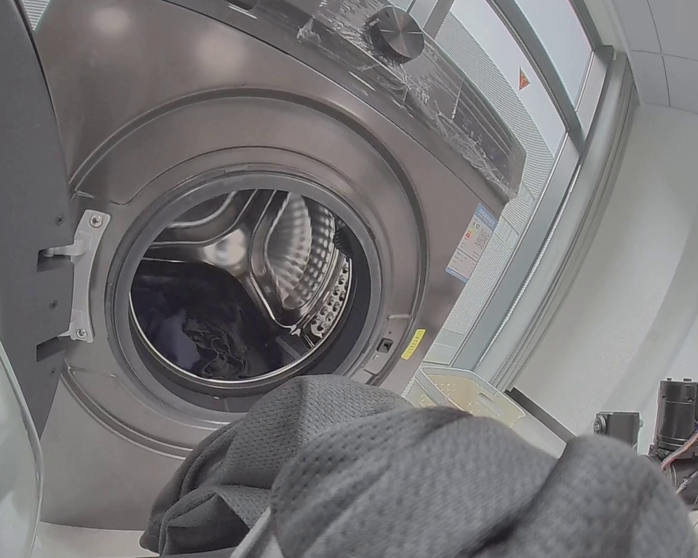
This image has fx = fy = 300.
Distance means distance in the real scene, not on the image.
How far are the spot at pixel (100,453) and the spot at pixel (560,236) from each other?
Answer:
Roughly 2.368 metres in a straight line.
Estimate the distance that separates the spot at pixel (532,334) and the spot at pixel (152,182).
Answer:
Estimated: 2.304 metres.
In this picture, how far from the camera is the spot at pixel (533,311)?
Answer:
Around 1.821 metres.
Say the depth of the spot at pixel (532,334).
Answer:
I'd estimate 1.925 metres.
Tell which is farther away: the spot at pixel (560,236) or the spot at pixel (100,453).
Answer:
It's the spot at pixel (560,236).
